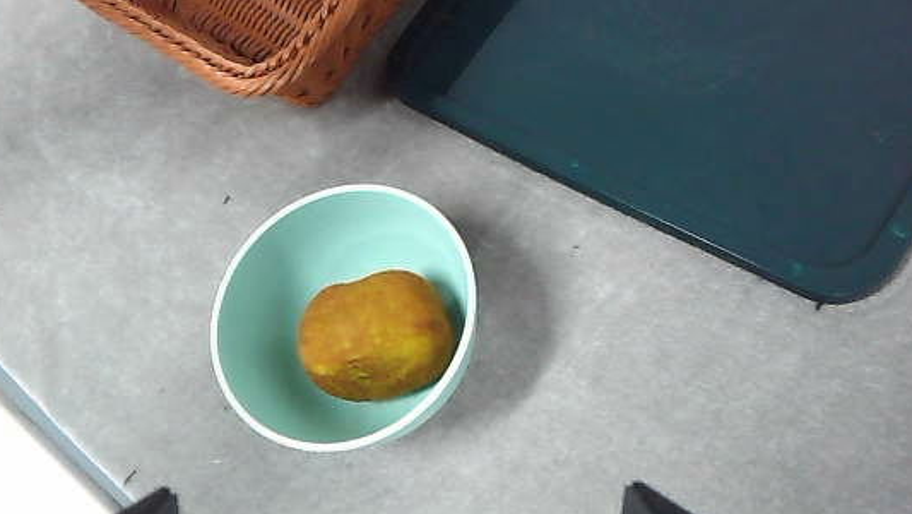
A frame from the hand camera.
How wide is the brownish-orange fruit where the fingers would close on it, in cm? Format: JSON
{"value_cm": 6.7}
Measure the straight-line distance from the bowl at (343,233) to the brownish-orange fruit at (377,336). Report lengths in cm. Format: JSON
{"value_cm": 6.4}
